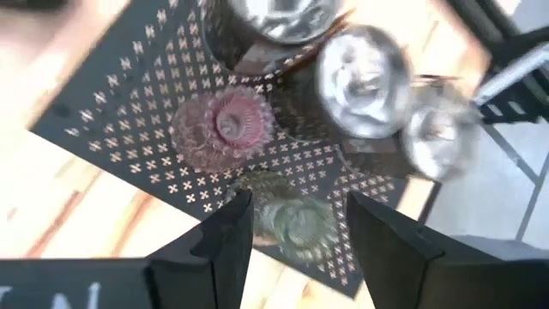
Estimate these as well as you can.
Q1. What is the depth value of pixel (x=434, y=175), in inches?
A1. 8.3 in

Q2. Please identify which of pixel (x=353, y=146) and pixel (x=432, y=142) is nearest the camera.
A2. Pixel (x=432, y=142)

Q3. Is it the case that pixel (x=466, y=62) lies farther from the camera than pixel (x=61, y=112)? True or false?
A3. True

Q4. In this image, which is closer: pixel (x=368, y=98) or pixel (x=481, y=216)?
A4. Pixel (x=368, y=98)

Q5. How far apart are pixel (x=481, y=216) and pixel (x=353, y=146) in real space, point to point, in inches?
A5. 83.9 in

